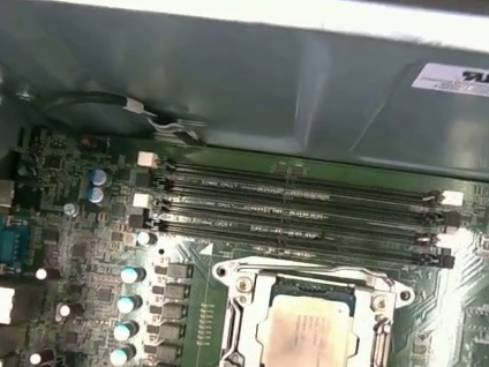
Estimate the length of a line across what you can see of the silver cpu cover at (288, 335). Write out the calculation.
Physical size ≈ 8.1 cm
Edge pixels: (225, 328), (387, 347)
Apparent size = √((387 - 225)² + (347 - 328)²) = 163 px
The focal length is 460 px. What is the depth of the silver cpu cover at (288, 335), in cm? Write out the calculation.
Distance = focal length × physical size / apparent size = 460 × 8.1 / 163 = 22.9 cm
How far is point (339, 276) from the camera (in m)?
0.23
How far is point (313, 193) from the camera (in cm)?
23.3
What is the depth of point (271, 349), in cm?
22.6
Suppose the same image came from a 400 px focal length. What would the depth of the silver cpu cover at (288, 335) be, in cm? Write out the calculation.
Distance = focal length × physical size / apparent size = 400 × 8.1 / 163 = 19.9 cm
